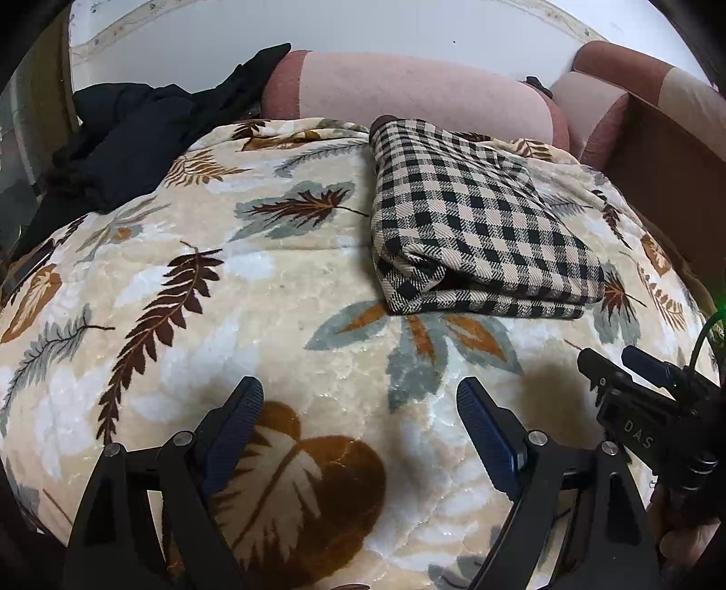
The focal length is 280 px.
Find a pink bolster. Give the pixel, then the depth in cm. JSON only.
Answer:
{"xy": [409, 91], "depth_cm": 46.8}

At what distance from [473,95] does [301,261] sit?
1.926ft

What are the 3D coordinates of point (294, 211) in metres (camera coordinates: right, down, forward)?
(-0.073, -0.102, 0.290)

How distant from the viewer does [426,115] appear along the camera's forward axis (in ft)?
1.624

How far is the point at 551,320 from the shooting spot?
214mm

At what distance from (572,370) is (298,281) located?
0.242 m

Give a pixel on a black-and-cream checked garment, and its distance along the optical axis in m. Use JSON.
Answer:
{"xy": [472, 218], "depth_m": 0.212}

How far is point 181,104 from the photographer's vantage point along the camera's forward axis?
33.7cm

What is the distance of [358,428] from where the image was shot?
150mm

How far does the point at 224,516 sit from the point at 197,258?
0.222 metres

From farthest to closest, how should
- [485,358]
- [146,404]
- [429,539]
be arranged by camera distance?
[485,358]
[146,404]
[429,539]

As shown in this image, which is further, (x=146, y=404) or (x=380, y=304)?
(x=380, y=304)

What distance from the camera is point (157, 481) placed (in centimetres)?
5.2

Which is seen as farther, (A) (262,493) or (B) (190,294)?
(B) (190,294)

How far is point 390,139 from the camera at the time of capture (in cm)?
31.7

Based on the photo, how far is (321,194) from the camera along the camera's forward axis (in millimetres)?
320

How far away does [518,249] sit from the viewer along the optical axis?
0.672ft

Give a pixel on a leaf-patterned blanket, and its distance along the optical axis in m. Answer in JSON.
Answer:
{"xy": [253, 290], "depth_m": 0.214}

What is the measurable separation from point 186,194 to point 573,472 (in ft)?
1.453

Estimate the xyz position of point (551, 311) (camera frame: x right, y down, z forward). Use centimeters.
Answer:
(16.8, 0.6, 20.6)
